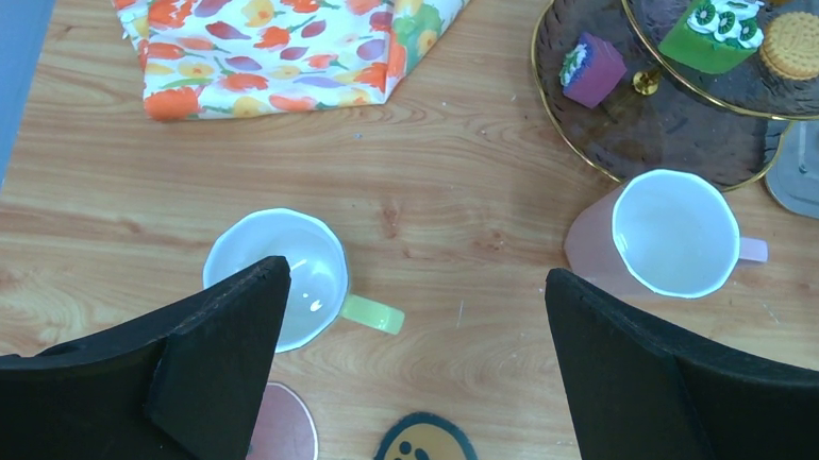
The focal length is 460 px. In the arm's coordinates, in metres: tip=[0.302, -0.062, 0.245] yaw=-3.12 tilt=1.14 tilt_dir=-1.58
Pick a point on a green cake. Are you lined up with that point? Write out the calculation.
Green cake: at (716, 36)
Spot straight below the gripper: (401, 315)
Gap right in the image ≈ 0.181 m
Gap up in the image ≈ 0.159 m
Image right, in the arm's axes = (cos(yaw), sin(yaw)) = (cos(-3.12), sin(-3.12)) = (-1.000, -0.022)
Image up, in the arm's axes = (-sin(yaw), cos(yaw)) = (0.022, -1.000)
Move = gap right × image right + gap up × image up = 0.181 × (-1.000, -0.022) + 0.159 × (0.022, -1.000) = (-0.178, -0.163) m
Goal = tip + move = (0.302, -0.062) + (-0.178, -0.163) = (0.124, -0.225) m
Distance to move = √((-0.178)² + (-0.163)²) = 0.241 m
Lined up (within 0.02 m)? 0.241 ≥ 0.02, so no
